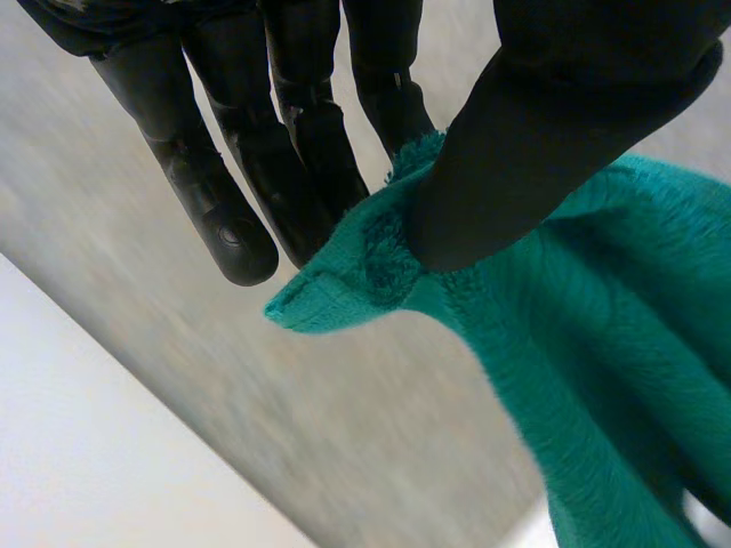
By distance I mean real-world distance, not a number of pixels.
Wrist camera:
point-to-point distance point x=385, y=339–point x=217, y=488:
30.0cm
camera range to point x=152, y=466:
53.9cm
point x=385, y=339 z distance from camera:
65.0cm
